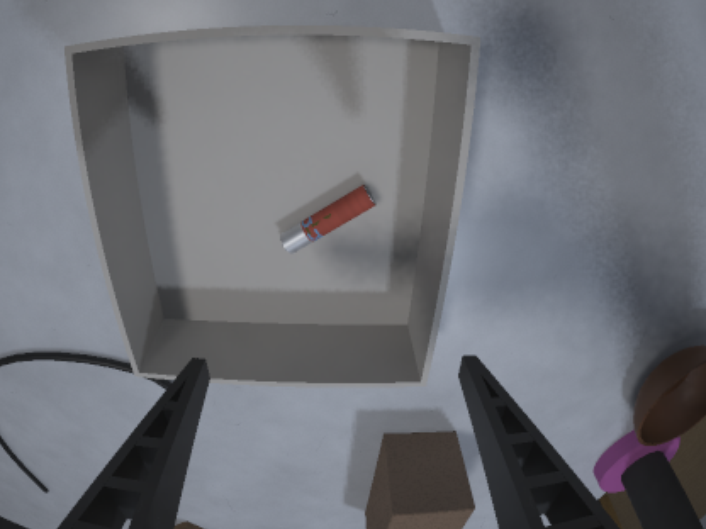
**I need to know which of the point at column 304, row 460 and the battery at pixel column 328, row 219 is farther from the camera.**
point at column 304, row 460

**I need to know which of the tray at pixel column 262, row 167 and the box at pixel column 416, row 501 is farther from the camera.**
box

**I need to know which of the point at column 90, row 80 and the bowl at pixel column 684, row 395 is farther from the camera.**
bowl at pixel column 684, row 395

**I need to know which of the point at column 389, row 51 and the point at column 285, row 290 is farther from the camera.**
point at column 285, row 290

**I need to know which of the point at column 104, row 365 and the point at column 657, row 423 is farther from the camera.**
point at column 657, row 423

**Need depth of the point at column 341, row 272 from the camera. Answer in millimeters.**
210

**Judging from the image, how far is the tray at pixel column 262, row 167 from the bowl at pixel column 684, row 395 (millimeters)?**
366

